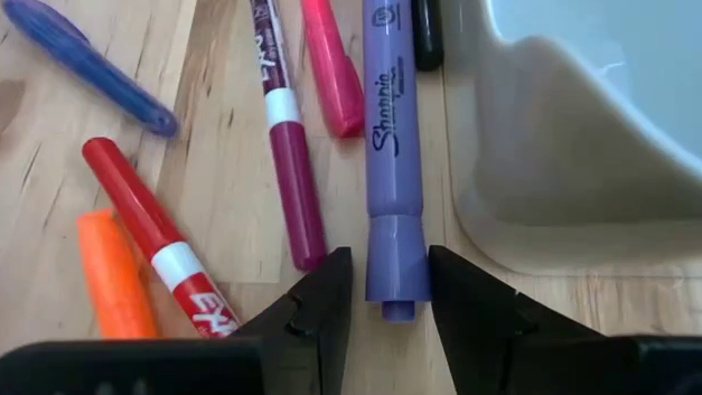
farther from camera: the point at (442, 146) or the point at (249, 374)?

The point at (442, 146) is deeper.

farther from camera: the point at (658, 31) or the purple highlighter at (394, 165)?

The point at (658, 31) is deeper.

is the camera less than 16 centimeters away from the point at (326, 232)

Yes

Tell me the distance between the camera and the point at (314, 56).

12.8 centimeters or so.

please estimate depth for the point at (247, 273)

Maybe 11.1 centimeters.

